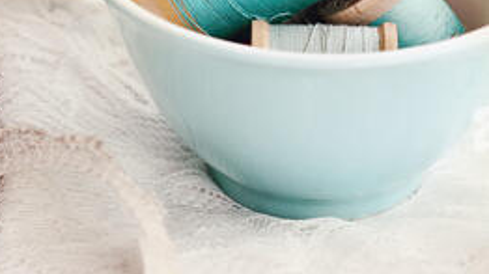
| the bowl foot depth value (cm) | 30.4 |
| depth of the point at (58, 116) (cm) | 33.0 |
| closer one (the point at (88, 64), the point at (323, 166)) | point at (323, 166) |
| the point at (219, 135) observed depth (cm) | 29.2 |
